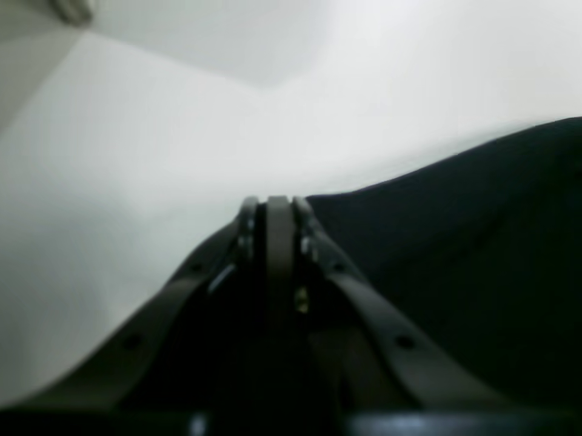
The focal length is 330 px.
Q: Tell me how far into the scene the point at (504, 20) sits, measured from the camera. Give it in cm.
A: 25 cm.
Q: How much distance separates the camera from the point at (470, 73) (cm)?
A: 24 cm.
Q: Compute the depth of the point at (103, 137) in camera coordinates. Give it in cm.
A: 23 cm.
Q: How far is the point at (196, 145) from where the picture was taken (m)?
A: 0.23 m.
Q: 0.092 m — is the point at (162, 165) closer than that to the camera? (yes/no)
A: No.
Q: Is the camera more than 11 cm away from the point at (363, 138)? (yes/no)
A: Yes.
